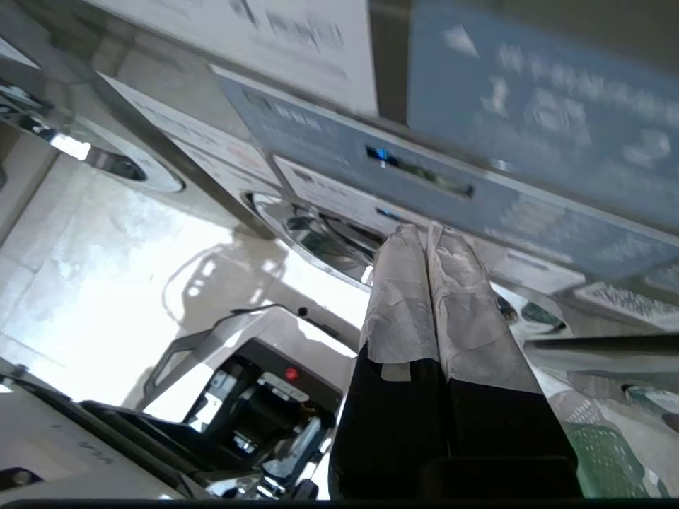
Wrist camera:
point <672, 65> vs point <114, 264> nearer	point <672, 65>
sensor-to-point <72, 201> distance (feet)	5.0
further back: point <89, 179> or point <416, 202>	point <89, 179>
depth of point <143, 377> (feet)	4.7
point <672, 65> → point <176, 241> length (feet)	4.8
